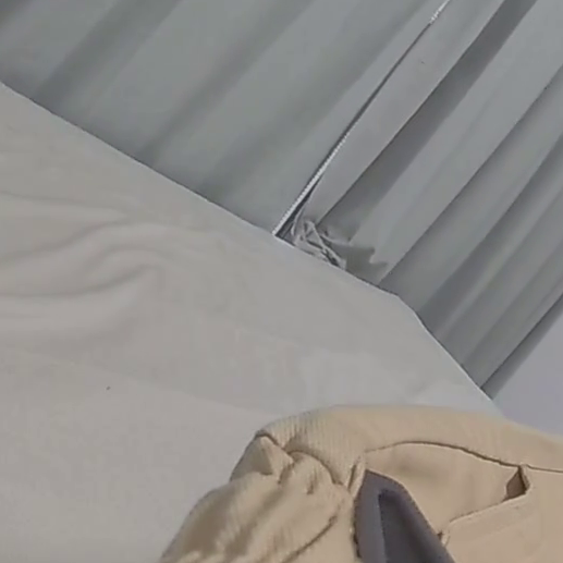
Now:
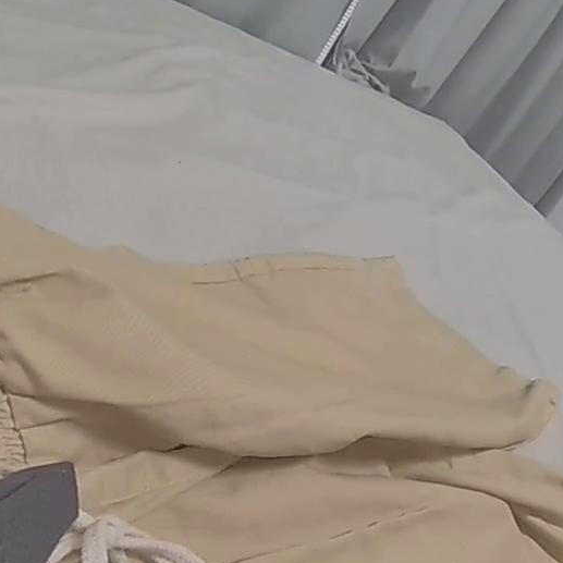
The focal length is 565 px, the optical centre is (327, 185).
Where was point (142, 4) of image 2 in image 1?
[99, 166]
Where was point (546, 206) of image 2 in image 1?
[497, 384]
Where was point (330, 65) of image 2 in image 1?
[288, 237]
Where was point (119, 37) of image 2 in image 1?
[66, 212]
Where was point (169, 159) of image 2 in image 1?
[97, 382]
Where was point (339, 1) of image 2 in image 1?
[303, 173]
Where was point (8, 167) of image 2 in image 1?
out of view
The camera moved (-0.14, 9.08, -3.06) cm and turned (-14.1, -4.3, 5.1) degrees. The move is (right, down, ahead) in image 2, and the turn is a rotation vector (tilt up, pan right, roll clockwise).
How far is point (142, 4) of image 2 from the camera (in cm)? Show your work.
Same point in image 1: (99, 166)
Lens distortion: too large to triangulate
Depth by eye ≈ 95.0 cm
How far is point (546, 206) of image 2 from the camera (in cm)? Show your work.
Same point in image 1: (497, 384)
Lens distortion: too large to triangulate
Depth by eye ≈ 229.5 cm
